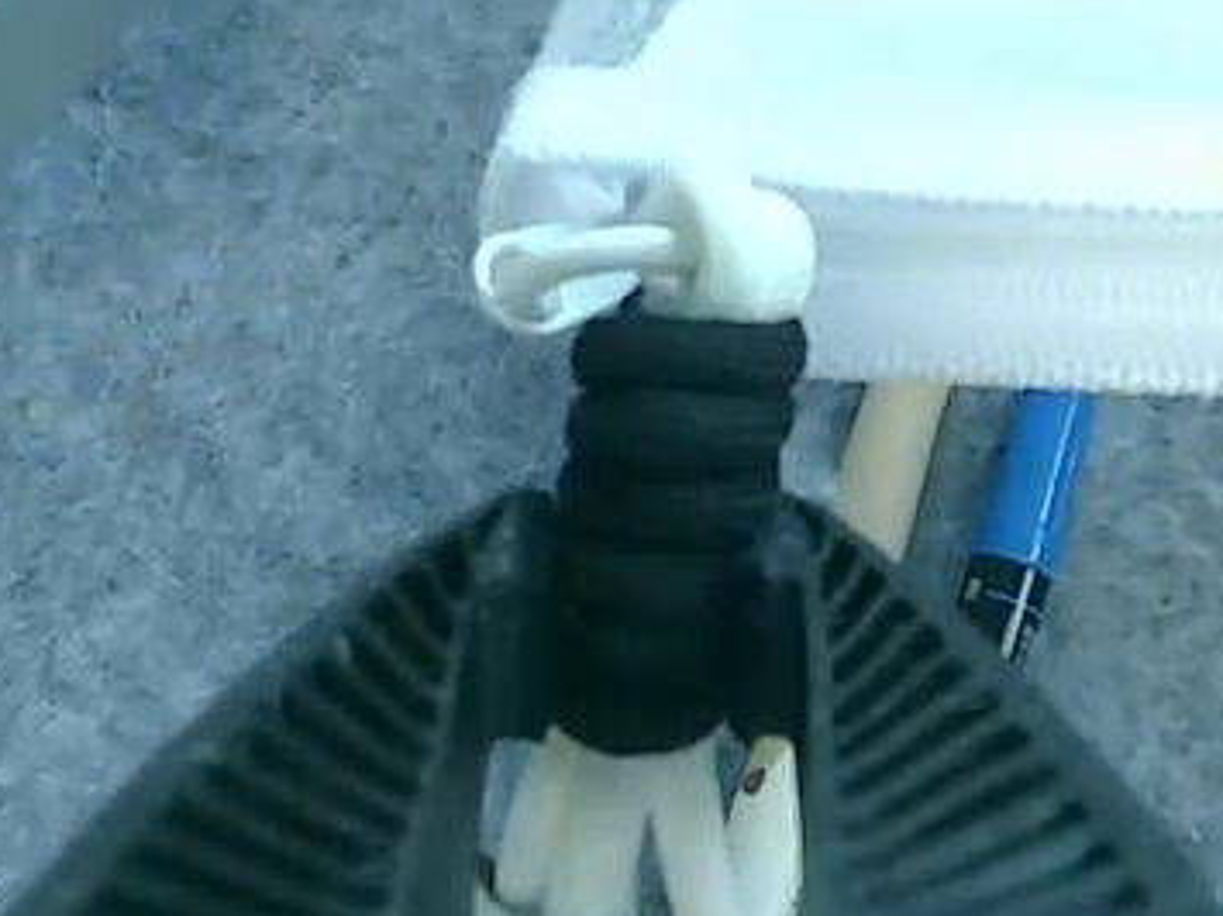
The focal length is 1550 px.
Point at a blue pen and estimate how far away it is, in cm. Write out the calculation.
Position in the image: (1024, 511)
Endpoints: (978, 510), (1065, 531)
Apparent size = sqrt((1065 - 978)^2 + (531 - 510)^2) = 89 px
Actual size: about 1.0 cm
Depth = focal length * actual size / apparent size = 1550 * 1.0 / 89 = 17.4 cm
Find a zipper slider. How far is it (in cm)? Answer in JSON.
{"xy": [625, 253], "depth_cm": 12.6}
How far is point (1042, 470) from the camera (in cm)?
18.8
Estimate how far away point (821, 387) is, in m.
0.21
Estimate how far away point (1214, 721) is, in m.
0.18
